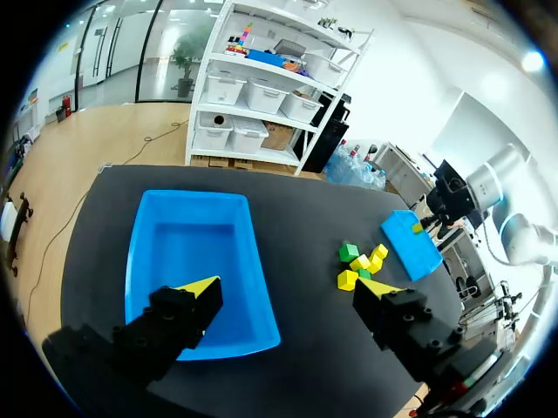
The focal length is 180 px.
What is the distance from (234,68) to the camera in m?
1.25

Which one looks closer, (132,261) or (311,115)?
(132,261)

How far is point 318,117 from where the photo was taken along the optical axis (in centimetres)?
159.4

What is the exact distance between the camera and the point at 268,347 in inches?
6.15

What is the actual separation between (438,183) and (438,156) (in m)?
3.78

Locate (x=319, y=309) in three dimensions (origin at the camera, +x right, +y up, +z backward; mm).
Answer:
(56, -168, -285)

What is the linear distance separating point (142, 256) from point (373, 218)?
24.12 inches

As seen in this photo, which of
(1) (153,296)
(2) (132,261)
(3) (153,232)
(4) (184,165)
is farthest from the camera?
(4) (184,165)

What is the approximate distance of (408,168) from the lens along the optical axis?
2.57 metres

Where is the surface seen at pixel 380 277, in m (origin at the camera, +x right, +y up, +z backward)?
(0.230, -0.159, -0.393)

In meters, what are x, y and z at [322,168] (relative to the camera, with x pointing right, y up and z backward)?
(0.399, 0.511, -2.045)

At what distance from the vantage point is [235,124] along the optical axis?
134.7 centimetres

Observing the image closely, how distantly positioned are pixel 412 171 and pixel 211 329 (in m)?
3.31

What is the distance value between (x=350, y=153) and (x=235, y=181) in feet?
5.91

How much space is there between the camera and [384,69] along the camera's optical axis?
5.162 ft

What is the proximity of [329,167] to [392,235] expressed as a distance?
166.0 cm

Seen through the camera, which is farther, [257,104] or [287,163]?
[287,163]

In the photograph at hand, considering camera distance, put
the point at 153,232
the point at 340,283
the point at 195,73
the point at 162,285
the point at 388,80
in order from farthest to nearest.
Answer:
the point at 195,73, the point at 388,80, the point at 340,283, the point at 153,232, the point at 162,285

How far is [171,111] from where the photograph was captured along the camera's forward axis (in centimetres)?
184.7

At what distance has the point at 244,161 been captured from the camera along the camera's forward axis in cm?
163.1

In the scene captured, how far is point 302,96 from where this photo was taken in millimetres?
1354

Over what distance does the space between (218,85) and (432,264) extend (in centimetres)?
157.8

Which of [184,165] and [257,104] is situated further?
[184,165]
